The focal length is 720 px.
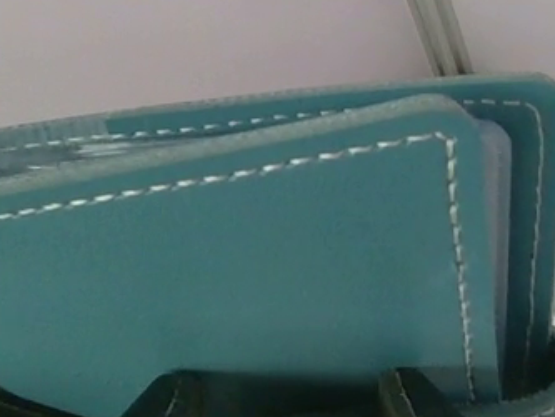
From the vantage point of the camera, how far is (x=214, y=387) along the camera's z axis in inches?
3.67

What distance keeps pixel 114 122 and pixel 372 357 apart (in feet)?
0.140

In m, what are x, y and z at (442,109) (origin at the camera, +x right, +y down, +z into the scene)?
(0.017, -0.010, 0.071)

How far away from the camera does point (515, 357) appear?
3.85 inches

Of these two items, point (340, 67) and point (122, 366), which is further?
point (340, 67)

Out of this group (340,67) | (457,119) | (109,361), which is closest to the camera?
(457,119)

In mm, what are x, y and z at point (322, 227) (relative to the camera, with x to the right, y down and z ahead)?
(5, 2, 78)

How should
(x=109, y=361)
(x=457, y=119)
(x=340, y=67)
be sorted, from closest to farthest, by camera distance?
1. (x=457, y=119)
2. (x=109, y=361)
3. (x=340, y=67)

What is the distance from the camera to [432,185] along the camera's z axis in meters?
0.074

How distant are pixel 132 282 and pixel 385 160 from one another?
1.27 inches

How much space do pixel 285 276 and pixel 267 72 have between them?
0.573 m

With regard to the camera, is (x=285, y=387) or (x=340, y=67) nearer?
(x=285, y=387)

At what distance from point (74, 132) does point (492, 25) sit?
68.1cm

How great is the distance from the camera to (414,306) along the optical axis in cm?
8.4

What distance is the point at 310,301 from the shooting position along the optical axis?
8.4 centimetres

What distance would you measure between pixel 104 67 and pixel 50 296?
0.488 meters

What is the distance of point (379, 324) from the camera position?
0.086 m

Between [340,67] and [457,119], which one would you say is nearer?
[457,119]

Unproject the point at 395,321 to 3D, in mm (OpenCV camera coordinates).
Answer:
(14, 13, 85)

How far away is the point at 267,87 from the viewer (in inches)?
25.38

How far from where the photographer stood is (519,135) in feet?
0.270

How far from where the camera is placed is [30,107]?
522 mm

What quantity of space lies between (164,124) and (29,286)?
0.080 feet
